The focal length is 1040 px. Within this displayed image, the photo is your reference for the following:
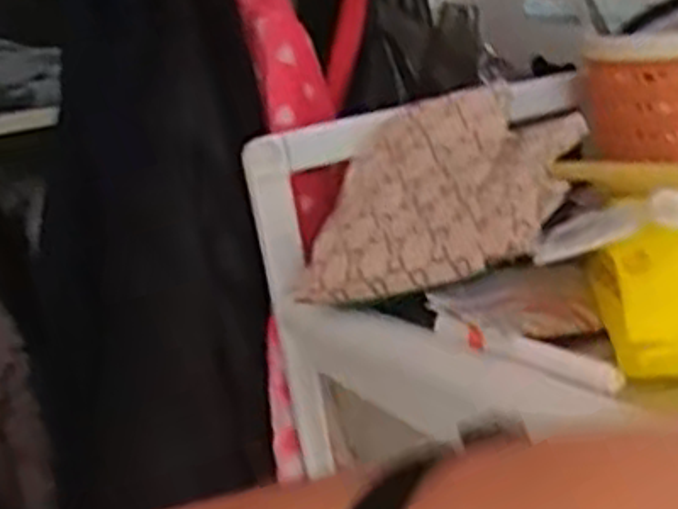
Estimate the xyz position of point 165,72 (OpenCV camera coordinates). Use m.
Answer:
(-0.149, -0.159, 0.956)

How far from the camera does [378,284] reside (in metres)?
0.539

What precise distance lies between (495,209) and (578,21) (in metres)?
0.249

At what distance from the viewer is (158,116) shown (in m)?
1.016

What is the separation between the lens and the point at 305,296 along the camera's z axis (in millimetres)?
576

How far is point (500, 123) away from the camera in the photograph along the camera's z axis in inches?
22.00

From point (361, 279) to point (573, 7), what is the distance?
0.267 m

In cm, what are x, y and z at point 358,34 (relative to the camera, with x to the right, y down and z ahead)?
(1.6, -15.9, 77.2)

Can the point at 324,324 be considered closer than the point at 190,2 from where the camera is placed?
Yes

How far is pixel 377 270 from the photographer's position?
547 millimetres

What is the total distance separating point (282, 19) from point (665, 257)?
14.17 inches

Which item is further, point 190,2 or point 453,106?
point 190,2

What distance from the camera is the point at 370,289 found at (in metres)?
0.546

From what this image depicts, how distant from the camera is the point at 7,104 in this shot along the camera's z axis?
3.524ft

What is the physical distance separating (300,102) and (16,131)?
0.488 meters

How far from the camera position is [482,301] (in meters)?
0.520

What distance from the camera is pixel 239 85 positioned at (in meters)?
0.967

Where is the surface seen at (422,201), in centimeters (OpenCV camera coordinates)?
(4.5, -2.8, 55.0)

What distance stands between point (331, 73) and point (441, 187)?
0.858 ft

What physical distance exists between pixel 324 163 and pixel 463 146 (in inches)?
4.23
